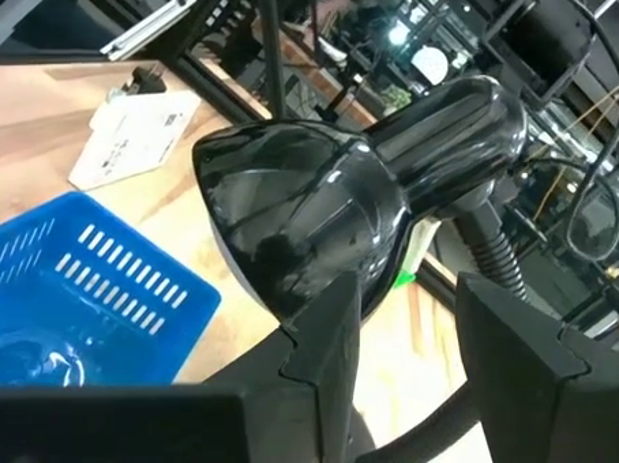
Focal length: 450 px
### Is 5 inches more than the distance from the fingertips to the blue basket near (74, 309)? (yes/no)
no

